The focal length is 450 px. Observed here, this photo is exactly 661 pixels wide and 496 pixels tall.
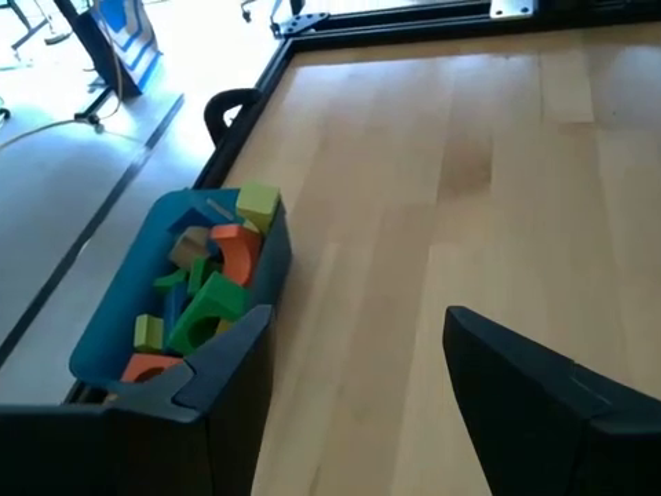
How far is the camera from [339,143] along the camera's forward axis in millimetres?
516

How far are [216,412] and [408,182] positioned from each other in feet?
1.35

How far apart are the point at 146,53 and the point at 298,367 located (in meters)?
3.04

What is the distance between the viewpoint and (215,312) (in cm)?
31.6

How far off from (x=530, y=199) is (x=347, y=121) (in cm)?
23.3

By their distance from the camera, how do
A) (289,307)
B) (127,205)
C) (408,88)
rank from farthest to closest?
1. (127,205)
2. (408,88)
3. (289,307)

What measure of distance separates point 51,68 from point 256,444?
404.6 cm

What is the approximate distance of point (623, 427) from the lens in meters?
0.06

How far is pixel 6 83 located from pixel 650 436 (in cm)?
423.8

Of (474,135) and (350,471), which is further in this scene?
(474,135)

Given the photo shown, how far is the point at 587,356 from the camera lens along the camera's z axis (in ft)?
1.02

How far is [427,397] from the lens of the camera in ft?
1.03

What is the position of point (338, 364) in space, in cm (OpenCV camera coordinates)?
(0.5, 9.0, 34.3)

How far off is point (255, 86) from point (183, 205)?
0.30 m

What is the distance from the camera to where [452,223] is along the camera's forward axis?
40.8 cm

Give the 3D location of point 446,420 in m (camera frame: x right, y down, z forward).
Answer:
(0.078, 0.116, 0.302)

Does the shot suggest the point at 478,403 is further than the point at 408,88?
No

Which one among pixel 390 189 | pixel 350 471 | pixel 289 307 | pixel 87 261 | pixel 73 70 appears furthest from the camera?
pixel 73 70

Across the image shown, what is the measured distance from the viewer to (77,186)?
218.9 cm

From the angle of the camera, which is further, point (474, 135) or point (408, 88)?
point (408, 88)

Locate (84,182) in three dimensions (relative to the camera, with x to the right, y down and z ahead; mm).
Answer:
(-1251, -332, 2197)

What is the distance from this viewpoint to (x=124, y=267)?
0.37m

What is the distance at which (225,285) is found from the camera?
0.33 m
